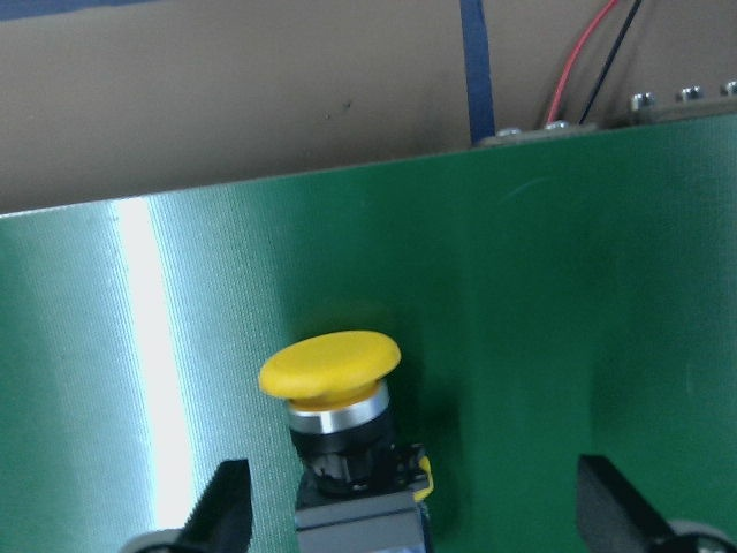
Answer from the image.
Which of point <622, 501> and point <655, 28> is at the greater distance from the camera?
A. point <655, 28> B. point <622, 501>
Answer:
A
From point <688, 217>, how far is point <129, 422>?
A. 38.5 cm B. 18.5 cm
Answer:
B
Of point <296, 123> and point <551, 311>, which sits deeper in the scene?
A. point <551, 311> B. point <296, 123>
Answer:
B
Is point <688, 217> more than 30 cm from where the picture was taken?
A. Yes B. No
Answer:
B
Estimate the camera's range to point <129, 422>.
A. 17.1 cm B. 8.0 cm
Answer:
A
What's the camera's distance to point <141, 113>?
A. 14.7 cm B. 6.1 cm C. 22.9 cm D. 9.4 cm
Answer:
C
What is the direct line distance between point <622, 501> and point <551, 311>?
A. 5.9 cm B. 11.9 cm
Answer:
A
